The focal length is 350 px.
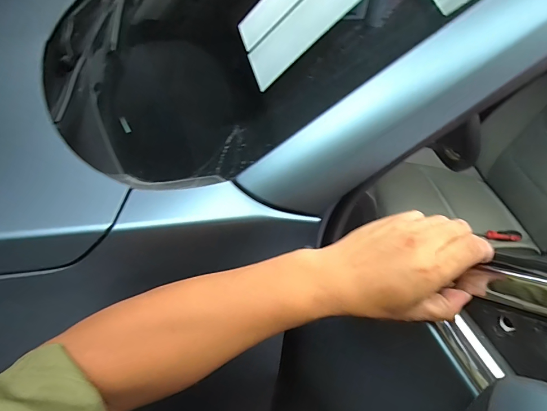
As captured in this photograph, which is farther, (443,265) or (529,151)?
(529,151)

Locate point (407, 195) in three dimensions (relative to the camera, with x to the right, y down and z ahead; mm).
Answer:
(419, -33, 1082)

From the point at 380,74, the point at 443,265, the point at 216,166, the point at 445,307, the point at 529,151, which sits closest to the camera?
the point at 443,265

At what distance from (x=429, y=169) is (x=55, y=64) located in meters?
1.14

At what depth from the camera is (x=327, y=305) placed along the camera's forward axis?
0.27 meters

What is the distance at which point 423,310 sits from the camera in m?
0.28

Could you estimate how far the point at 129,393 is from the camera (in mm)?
256

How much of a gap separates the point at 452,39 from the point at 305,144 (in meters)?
0.18

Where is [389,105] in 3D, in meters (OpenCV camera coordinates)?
(0.120, -0.103, 0.357)

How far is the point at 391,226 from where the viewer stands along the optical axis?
0.951ft

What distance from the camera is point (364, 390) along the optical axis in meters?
0.43

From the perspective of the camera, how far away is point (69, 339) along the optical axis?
0.888ft

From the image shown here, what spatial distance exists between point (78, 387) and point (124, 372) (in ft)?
0.10

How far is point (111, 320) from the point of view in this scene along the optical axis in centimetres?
27.3

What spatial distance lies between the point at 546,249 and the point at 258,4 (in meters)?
1.16

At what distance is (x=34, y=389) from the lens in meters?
0.23

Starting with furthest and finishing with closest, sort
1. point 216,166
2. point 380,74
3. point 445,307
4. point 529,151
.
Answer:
point 529,151 → point 216,166 → point 380,74 → point 445,307

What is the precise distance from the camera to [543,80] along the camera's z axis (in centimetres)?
106.3

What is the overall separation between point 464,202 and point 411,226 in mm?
999

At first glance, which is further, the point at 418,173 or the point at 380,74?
the point at 418,173

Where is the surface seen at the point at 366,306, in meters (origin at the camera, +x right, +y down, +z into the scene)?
(0.072, 0.078, 0.267)

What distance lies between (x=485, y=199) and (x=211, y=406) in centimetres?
105.2
